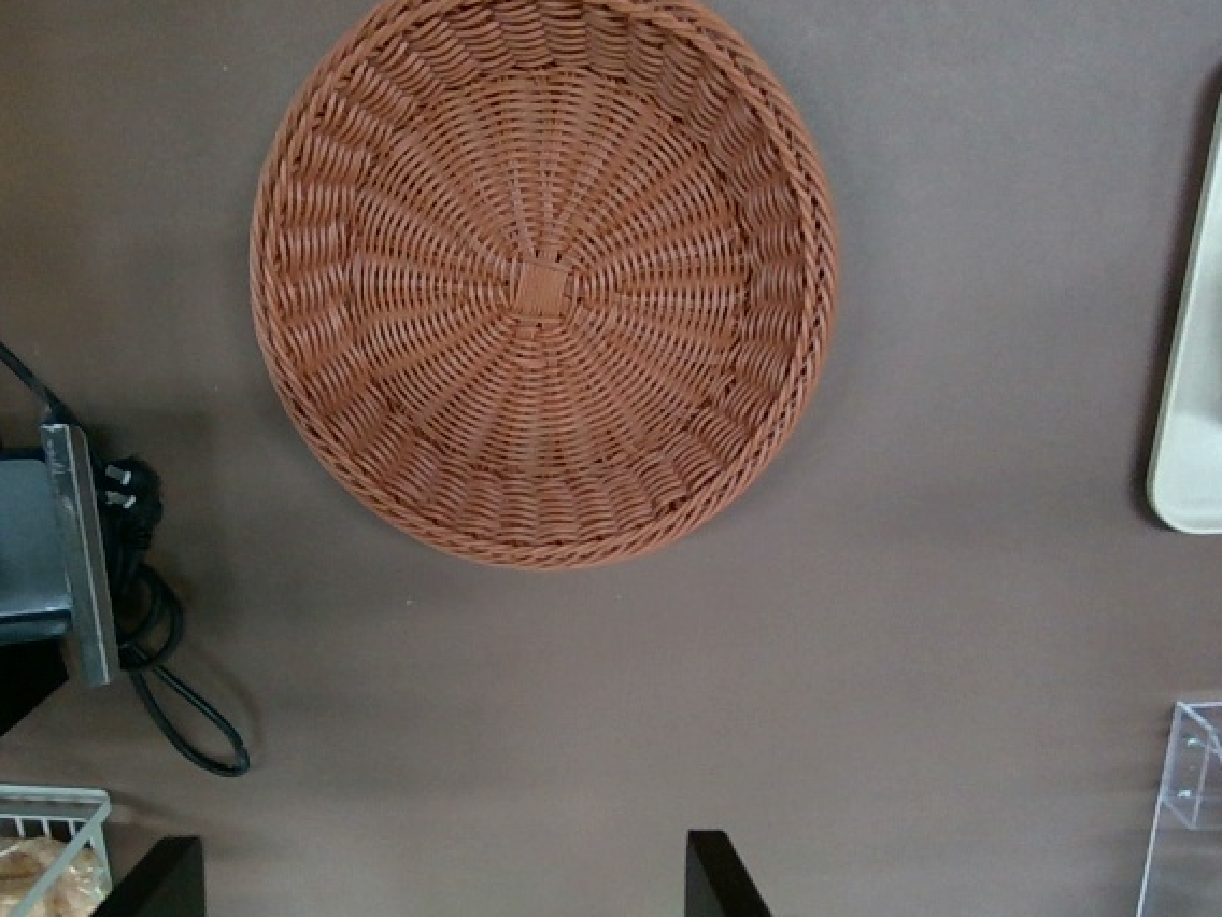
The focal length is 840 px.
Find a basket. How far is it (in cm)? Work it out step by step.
Location: (545, 224)
Edge pixels: (252, 277), (835, 277)
Size in pixels = 835 - 252 = 583 px
Physical size: about 28.8 cm
Distance = focal length * physical size / size in pixels = 840 * 28.8 / 583 = 41.5 cm
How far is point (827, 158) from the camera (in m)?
0.436
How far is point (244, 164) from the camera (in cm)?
45.0
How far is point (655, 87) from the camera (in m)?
0.409
